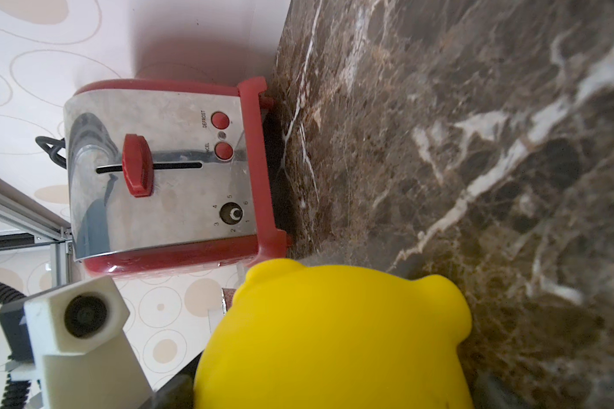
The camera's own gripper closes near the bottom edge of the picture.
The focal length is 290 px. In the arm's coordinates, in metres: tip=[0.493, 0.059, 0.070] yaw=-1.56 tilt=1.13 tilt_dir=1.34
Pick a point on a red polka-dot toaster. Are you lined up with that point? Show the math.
Red polka-dot toaster: at (170, 182)
Spot straight below the gripper: (462, 342)
Error right in the picture: about -0.221 m
Error up in the picture: about 0.043 m
Picture right, in the arm's axes = (cos(yaw), sin(yaw)) = (cos(-1.56), sin(-1.56)) = (0.011, -1.000)
Picture up, in the arm's axes = (-sin(yaw), cos(yaw)) = (1.000, 0.011)
Move = error right * picture right + error up * picture up = -0.221 * (0.011, -1.000) + 0.043 * (1.000, 0.011) = (0.041, 0.221) m
Goal = tip + move = (0.493, 0.059) + (0.041, 0.221) = (0.534, 0.280) m
Distance to move = sqrt(0.041^2 + 0.221^2) = 0.225 m
Lined up (within 0.02 m)? 0.225 >= 0.02, so no
